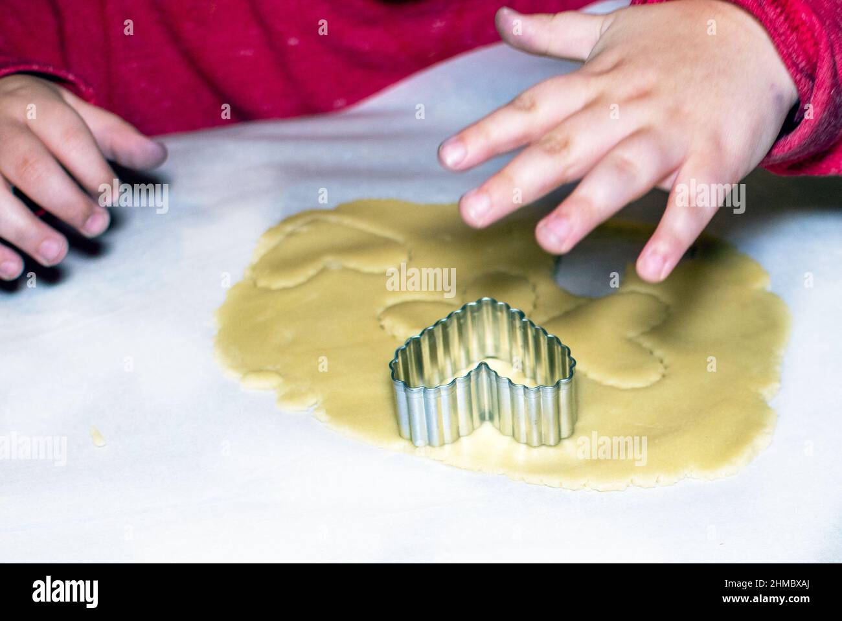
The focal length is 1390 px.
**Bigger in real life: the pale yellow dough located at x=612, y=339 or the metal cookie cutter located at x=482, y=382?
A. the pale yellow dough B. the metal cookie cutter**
A

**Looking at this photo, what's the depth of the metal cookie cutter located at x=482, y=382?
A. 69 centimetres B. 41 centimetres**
B

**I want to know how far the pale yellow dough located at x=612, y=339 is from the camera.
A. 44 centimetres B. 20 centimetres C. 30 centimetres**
A

